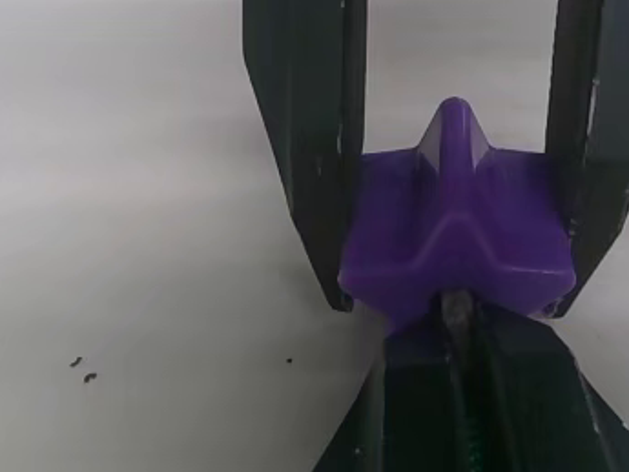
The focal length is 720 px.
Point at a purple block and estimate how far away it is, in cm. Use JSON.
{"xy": [454, 210], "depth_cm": 9.2}
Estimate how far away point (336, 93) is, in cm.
9.3
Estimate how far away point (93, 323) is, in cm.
12.0
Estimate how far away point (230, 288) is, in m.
0.125
